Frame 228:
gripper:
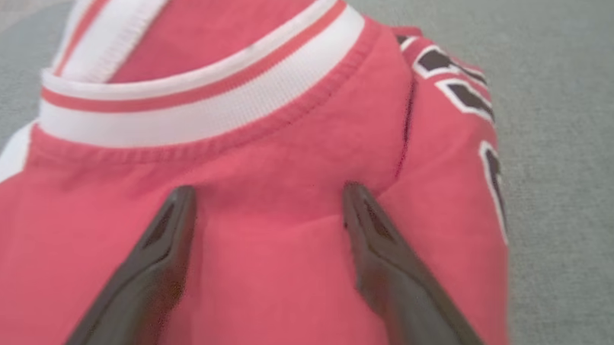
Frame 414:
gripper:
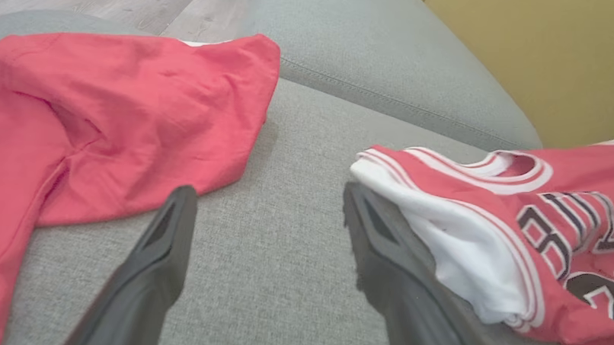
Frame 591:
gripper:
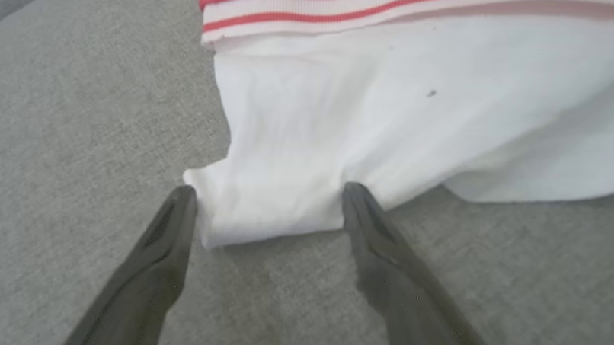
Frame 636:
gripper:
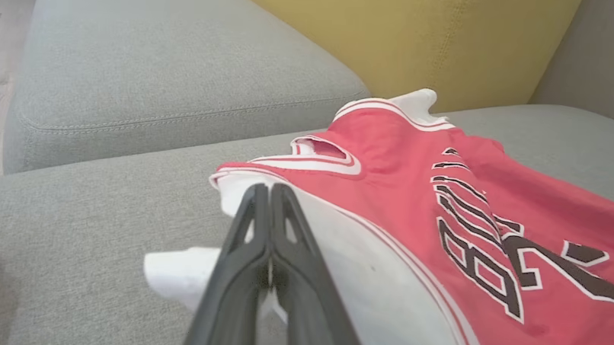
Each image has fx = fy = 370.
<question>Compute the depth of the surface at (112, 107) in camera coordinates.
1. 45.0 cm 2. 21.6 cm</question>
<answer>1</answer>
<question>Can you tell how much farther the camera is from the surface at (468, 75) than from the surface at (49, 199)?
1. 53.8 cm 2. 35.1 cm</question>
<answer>2</answer>
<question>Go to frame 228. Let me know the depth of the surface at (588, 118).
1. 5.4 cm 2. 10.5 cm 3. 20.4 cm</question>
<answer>3</answer>
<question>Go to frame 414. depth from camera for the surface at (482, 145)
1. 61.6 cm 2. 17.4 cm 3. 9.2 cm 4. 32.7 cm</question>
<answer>1</answer>
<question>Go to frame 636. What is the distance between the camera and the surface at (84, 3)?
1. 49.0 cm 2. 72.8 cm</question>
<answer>2</answer>
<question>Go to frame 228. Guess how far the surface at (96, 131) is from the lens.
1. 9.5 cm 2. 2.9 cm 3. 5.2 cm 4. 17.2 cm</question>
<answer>1</answer>
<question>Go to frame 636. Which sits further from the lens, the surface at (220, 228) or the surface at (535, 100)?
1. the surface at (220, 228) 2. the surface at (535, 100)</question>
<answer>2</answer>
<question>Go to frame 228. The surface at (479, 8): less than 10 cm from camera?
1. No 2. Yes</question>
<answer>1</answer>
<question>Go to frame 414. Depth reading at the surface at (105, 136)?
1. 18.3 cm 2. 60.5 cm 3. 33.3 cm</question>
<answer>1</answer>
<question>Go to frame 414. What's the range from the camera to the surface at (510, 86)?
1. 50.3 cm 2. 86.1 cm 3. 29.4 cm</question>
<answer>2</answer>
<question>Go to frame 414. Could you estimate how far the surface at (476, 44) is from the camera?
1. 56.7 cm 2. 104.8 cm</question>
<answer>2</answer>
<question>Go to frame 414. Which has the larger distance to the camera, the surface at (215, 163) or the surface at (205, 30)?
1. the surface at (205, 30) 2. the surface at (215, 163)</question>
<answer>1</answer>
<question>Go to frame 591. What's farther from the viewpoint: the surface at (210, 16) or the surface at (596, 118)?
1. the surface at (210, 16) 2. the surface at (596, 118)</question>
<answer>1</answer>
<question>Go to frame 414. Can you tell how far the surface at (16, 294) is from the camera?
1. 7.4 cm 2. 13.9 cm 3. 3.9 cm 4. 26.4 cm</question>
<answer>2</answer>
